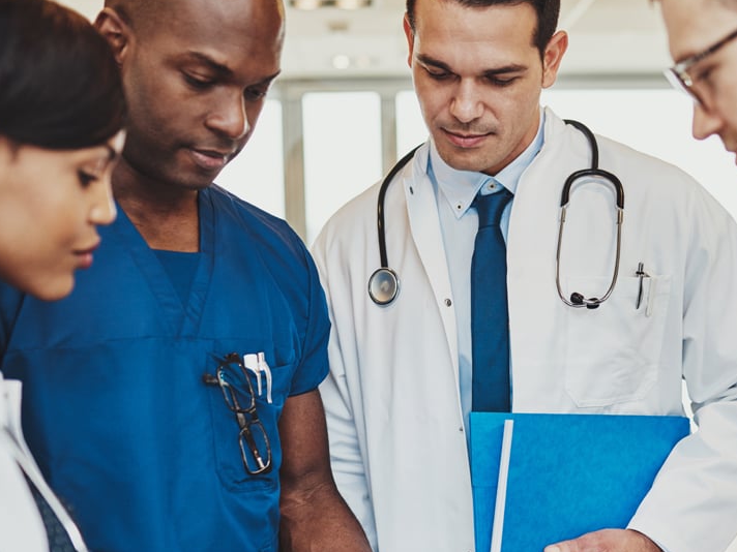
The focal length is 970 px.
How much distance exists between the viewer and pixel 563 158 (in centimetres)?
160

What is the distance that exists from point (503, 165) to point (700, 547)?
0.67 m

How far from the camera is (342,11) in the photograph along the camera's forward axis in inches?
130

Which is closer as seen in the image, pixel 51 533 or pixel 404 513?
pixel 51 533

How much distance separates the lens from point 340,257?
1677 millimetres

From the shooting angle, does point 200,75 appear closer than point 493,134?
Yes

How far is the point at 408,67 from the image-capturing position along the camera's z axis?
342 cm

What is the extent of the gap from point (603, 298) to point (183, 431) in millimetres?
663

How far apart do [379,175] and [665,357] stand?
6.60ft

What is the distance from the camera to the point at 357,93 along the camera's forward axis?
3.43 meters

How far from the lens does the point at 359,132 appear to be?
11.2ft

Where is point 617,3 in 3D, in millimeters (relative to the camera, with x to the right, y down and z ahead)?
(859, -943, 3280)

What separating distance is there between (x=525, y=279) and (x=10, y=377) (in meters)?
0.76

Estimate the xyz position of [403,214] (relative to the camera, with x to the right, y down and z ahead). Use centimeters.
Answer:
(6, -11, 166)

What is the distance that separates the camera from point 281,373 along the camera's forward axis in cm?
133

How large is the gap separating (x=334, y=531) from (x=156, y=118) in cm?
64

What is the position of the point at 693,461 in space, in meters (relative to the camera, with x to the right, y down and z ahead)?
(0.48, 0.28, 1.42)

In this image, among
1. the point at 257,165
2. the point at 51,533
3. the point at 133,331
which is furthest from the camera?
the point at 257,165

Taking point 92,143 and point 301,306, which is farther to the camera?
point 301,306

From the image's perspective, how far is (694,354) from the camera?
153 cm

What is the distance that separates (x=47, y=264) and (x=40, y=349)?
1.00 feet

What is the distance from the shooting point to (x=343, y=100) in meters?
3.43

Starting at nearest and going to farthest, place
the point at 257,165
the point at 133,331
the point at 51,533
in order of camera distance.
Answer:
the point at 51,533
the point at 133,331
the point at 257,165
